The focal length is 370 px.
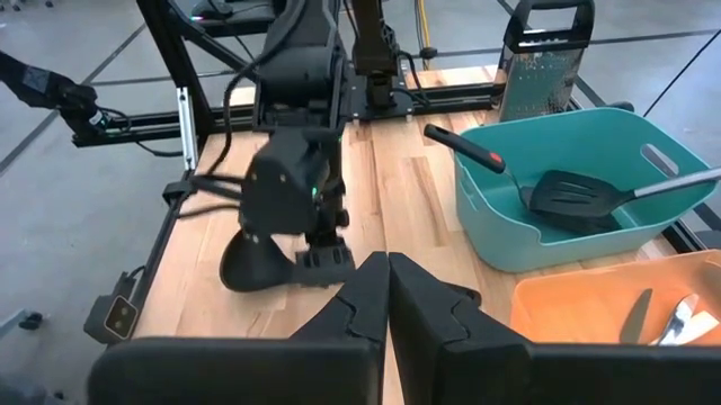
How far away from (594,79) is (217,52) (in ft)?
8.721

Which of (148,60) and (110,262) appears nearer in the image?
(110,262)

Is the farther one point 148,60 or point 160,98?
point 148,60

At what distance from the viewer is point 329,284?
0.361 metres

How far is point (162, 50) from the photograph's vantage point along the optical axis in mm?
626

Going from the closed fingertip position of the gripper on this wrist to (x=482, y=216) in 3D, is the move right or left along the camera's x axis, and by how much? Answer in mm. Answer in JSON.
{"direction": "right", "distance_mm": 138}

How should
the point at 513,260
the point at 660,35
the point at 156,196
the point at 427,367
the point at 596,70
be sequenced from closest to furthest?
the point at 427,367 → the point at 513,260 → the point at 156,196 → the point at 596,70 → the point at 660,35

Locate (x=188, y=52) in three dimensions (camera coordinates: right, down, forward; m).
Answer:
(-0.308, -0.279, 0.661)

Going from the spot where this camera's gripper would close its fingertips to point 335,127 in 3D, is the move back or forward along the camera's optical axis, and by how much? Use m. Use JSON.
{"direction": "forward", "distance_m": 0.203}

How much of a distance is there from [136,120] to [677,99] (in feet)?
9.366

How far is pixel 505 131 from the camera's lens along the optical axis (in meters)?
0.509

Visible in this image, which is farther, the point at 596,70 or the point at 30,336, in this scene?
the point at 596,70

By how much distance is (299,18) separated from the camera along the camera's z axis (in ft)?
1.061

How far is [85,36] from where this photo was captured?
3.701 meters

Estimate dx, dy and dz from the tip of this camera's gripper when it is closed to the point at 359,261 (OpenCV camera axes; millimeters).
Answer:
(-7, 61, 405)

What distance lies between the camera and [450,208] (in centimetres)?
56.9

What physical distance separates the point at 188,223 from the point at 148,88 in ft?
9.012

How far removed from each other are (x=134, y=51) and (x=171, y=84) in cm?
93.7

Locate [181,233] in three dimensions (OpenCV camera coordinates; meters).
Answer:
(-0.278, 0.045, 0.576)

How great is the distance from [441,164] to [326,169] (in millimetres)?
365

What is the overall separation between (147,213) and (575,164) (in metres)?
1.913

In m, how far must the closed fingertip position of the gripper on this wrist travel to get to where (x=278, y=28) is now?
0.291

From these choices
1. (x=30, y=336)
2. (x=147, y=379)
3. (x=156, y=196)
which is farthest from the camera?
(x=156, y=196)

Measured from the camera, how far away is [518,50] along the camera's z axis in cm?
54.0

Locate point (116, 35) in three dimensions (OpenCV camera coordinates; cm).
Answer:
(-243.9, -172.1, 365.6)

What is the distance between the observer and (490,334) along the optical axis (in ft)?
0.198

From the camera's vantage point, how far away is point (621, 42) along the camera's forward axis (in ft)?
9.161
